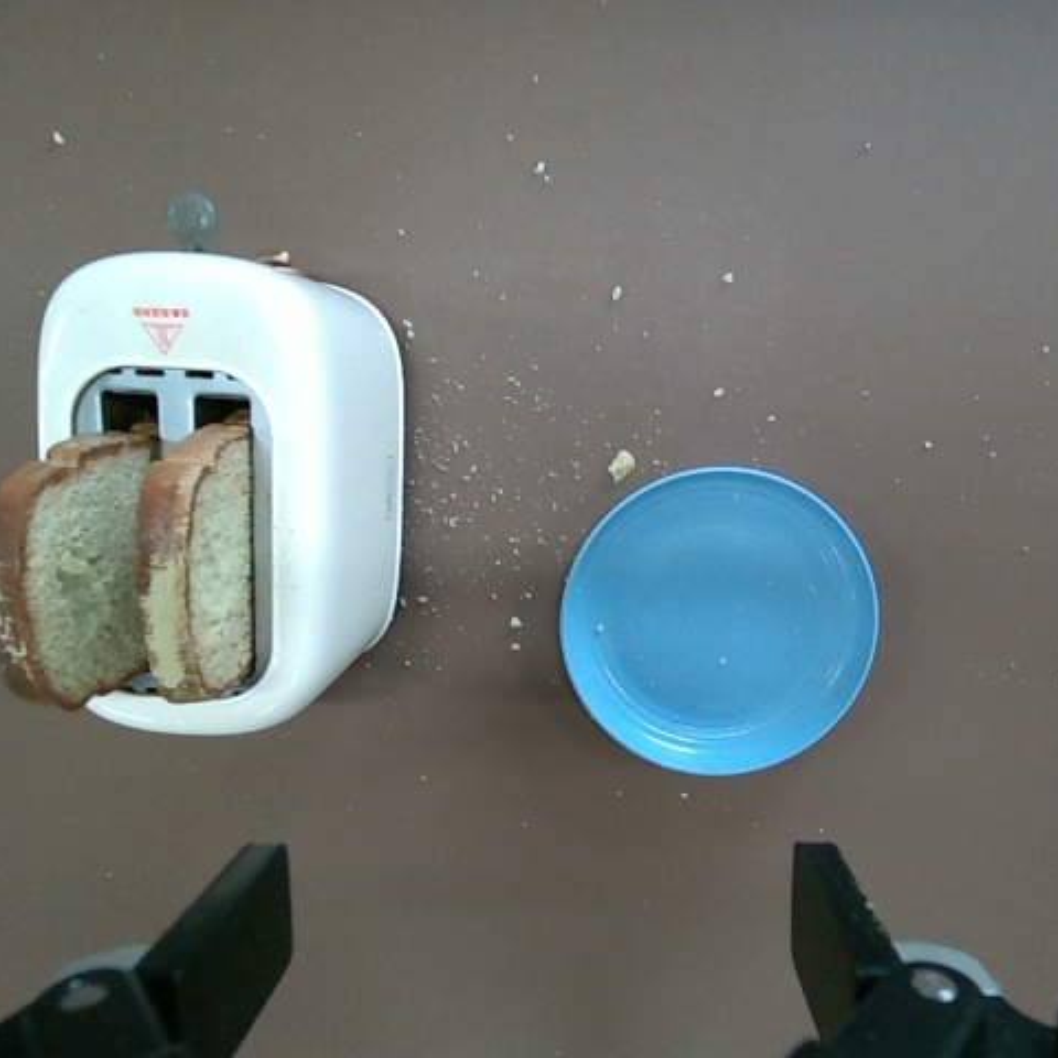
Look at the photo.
Q: Need the closer of the slice at <54, 560> and the blue plate to the camera.
A: slice
Q: width of the blue plate (cm)? Just the number.
A: 19.6
Q: The slice at <54, 560> to the blue plate at <719, 605>, how far (cm)? Just the number.
A: 36.4
